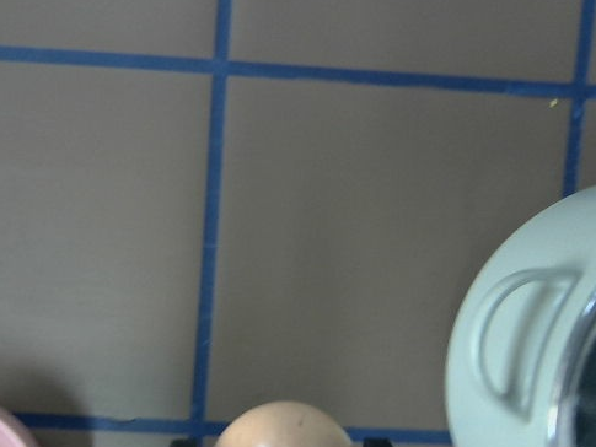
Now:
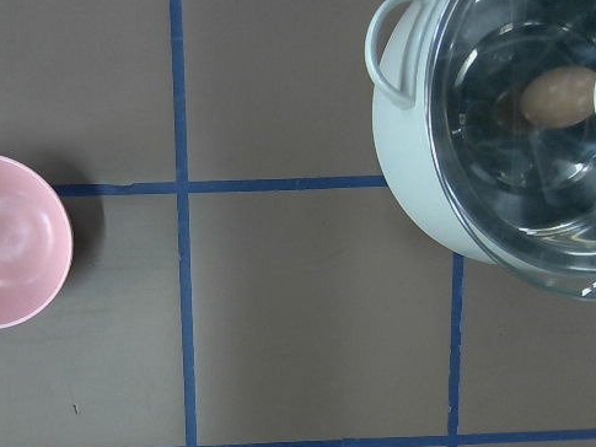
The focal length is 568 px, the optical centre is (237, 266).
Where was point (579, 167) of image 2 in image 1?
out of view
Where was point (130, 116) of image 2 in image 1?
[141, 336]
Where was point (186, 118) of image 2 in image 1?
[209, 344]
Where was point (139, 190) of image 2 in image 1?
[141, 429]
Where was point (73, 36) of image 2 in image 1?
[80, 234]
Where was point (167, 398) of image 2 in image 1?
out of view
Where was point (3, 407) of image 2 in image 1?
out of view
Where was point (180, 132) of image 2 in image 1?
[200, 360]
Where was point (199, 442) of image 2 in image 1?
out of view
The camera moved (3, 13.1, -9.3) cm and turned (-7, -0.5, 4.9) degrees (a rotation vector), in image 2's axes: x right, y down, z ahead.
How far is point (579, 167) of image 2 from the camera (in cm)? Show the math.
Same point in image 1: out of view, so can't triangulate
Estimated depth ≈ 44.9 cm
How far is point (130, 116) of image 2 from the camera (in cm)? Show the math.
Same point in image 1: (141, 336)
Lens distortion: small
Corrected for the turn = (141, 336) rotated by (7, 0.5, -4.9) degrees = (150, 274)
Shift in y = 274 − 116 = 158 px
Pixels from centre = 274 − 266 = 8 px
Depth = (focal length × move down − pixels from centre × move ahead) / shift = (568 × 13.1 − 8 × (-9.3)) / 158 = (7440.8 − (-74.4)) / 158 = 7515.2 / 158 = 47.6 cm
